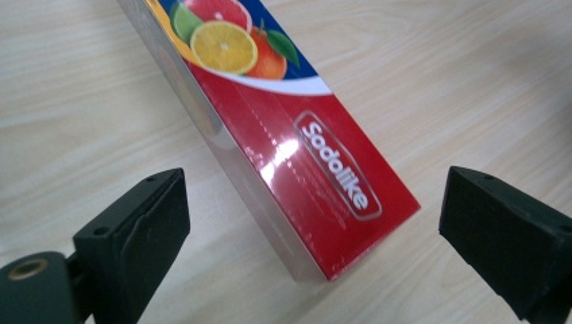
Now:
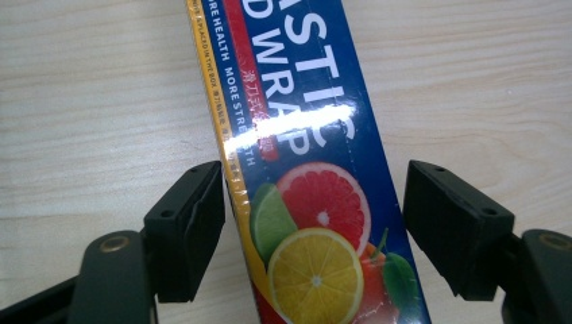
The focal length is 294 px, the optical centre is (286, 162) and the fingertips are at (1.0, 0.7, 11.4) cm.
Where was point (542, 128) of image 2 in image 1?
[374, 14]
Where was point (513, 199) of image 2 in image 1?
[372, 54]
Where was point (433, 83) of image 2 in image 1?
out of view
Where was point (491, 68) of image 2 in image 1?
out of view
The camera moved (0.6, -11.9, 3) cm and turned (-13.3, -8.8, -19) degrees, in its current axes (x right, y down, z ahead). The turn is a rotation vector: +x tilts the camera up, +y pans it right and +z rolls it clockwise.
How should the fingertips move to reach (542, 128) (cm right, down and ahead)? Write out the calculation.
In image 1: (374, 14)
Lens distortion: small
Without the rotation = (374, 14) rotated by (13.3, 8.8, 19) degrees = (513, -44)
Disparity in y = -44 − 128 = -172 px
Pixels from centre = -44 − 162 = -206 px
Depth = (focal length × move down − pixels from centre × move ahead) ÷ disparity = (294 × (-11.9) − (-206) × 3) ÷ (-172) = (-3498.6 − (-618)) ÷ (-172) = -2880.6 ÷ (-172) = 16.7 cm
Right of the camera ≈ 14.8 cm
Down from the camera ≈ -1.9 cm
From the fingertips = (right, down, depth) − fingertips = (14.8, -1.9, 16.7) − (1.0, 0.7, 11.4) = (13.8, -2.6, 5.3) cm
Between the fingers? no
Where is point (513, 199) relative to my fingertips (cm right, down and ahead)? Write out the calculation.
In image 1: (372, 54)
Lens distortion: small
Without the rotation = (372, 54) rotated by (13.3, 8.8, 19) degrees = (487, 8)
Disparity in y = 8 − 199 = -191 px
Pixels from centre = 8 − 162 = -154 px
Depth = (focal length × move down − pixels from centre × move ahead) ÷ disparity = (294 × (-11.9) − (-154) × 3) ÷ (-191) = (-3498.6 − (-462)) ÷ (-191) = -3036.6 ÷ (-191) = 15.9 cm
Right of the camera = (x − centre x) × depth ÷ focal length = (513 − 286) × 15.9 ÷ 294 = 12.3 cm
Down from the camera = (y − centre y) × depth ÷ focal length = (199 − 162) × 15.9 ÷ 294 = 2.0 cm
From the fingertips = (right, down, depth) − fingertips = (12.3, 2.0, 15.9) − (1.0, 0.7, 11.4) = (11.3, 1.3, 4.5) cm
Between the fingers? no
